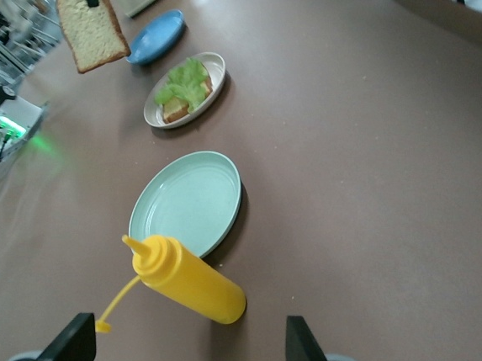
Move the jaws to point at the mint green plate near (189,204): how far each way?
24 mm to the left; 20 mm up.
Right or left: which way to slide the gripper toward the bottle?
Left.
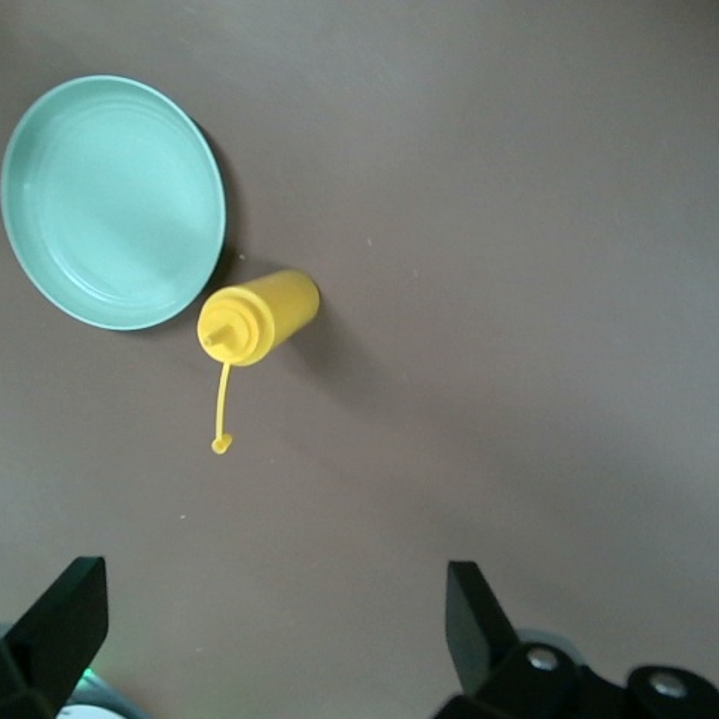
Move the jaws to point at the yellow squeeze bottle: how far each way?
28 mm to the left; 65 mm up.
Right or left: which way to slide the gripper toward the mint green plate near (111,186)?
Left.
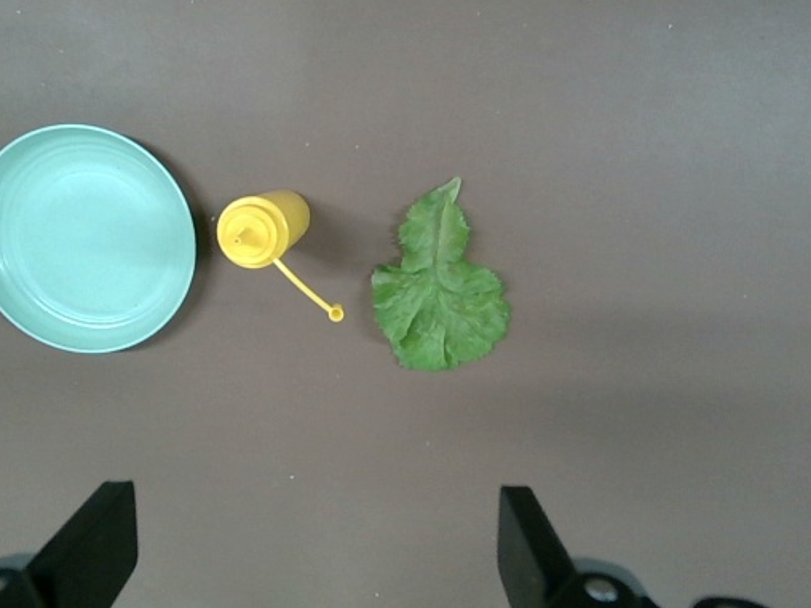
Move the jaws to point at the yellow squeeze bottle: how far each way?
54 mm to the left; 62 mm up.
Right or left: which way to slide the gripper toward the green lettuce leaf?
Right.
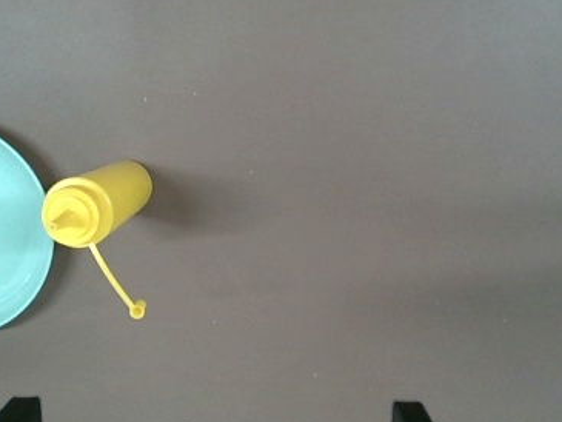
Move the jaws to point at the yellow squeeze bottle: how far each way?
97 mm to the left; 29 mm up.
